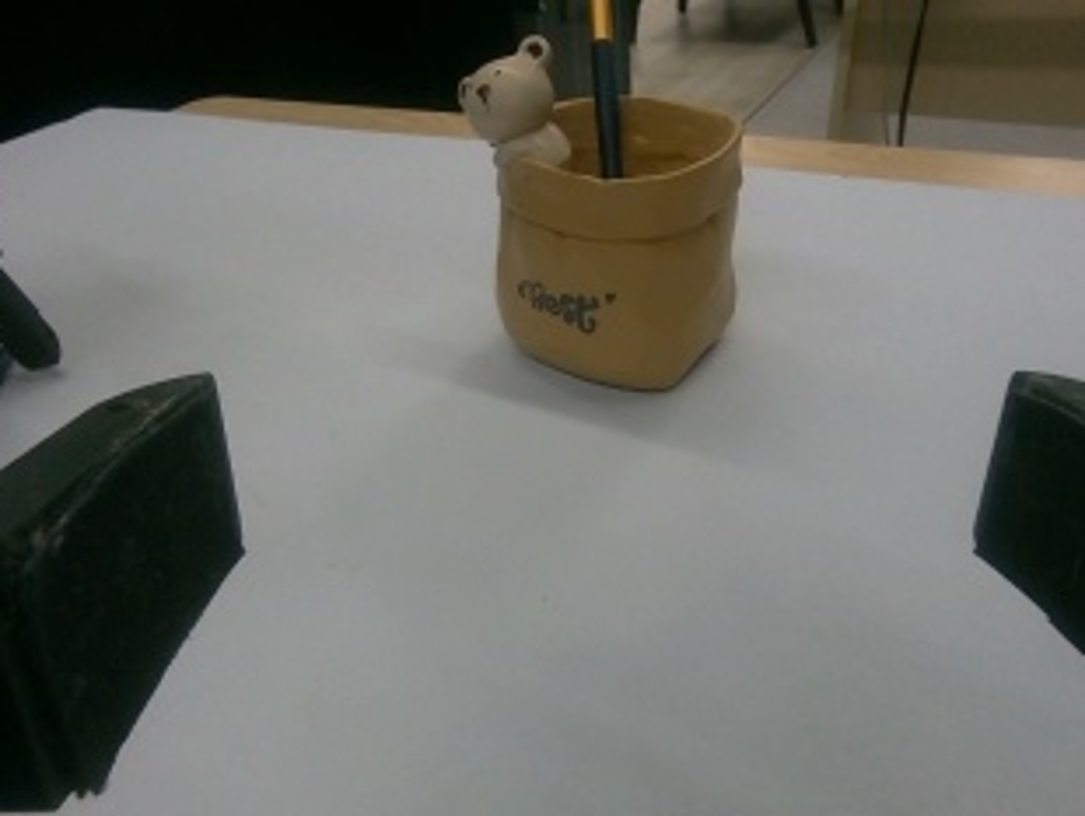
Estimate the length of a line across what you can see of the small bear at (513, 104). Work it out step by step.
Actual span ≈ 2.7 cm
Endpoints: (465, 114), (555, 97)
Span in pixels = √((555 − 465)² + (114 − 97)²) = 92 px
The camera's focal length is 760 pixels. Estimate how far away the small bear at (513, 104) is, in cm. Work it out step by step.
Distance from the camera = focal length × actual span / span in pixels = 760 × 2.7 / 92 = 22.3 cm
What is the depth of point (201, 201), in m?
0.444
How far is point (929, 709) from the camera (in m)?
0.162
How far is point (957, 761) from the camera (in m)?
0.153
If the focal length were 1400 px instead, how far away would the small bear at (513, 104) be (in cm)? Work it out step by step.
Distance from the camera = focal length × actual span / span in pixels = 1400 × 2.7 / 92 = 41.1 cm
